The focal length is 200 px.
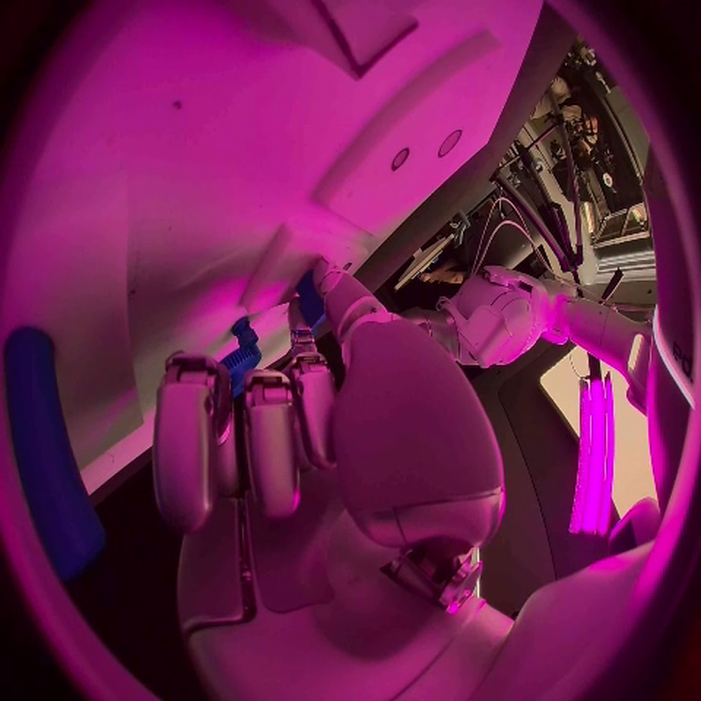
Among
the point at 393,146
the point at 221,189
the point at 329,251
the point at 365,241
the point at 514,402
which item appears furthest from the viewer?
the point at 514,402

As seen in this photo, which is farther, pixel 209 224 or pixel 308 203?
pixel 308 203

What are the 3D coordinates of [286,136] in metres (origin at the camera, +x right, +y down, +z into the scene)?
(-0.020, -0.057, 0.049)

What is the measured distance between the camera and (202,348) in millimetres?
110

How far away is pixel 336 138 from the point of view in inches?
2.43

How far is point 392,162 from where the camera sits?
85 mm

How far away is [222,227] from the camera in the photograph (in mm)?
61

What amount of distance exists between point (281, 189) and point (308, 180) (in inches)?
0.54

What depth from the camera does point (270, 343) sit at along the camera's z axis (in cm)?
22.9

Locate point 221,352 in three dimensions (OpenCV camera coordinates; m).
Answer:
(-0.099, 0.002, 0.139)

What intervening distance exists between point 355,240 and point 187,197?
0.132 meters

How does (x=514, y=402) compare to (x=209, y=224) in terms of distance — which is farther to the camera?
(x=514, y=402)

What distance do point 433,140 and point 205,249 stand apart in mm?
129

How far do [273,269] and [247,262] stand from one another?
1.5 cm

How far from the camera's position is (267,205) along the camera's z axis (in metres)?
0.069

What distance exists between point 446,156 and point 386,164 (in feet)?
0.251

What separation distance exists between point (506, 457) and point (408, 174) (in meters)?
2.196

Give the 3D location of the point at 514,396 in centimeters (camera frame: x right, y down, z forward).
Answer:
(203.1, 44.9, 182.7)

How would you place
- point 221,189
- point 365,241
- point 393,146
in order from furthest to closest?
point 365,241 → point 393,146 → point 221,189

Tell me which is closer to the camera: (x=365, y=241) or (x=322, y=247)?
(x=322, y=247)

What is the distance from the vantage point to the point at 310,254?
0.116 m

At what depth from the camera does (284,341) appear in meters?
0.269

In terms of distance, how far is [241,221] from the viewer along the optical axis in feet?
0.216
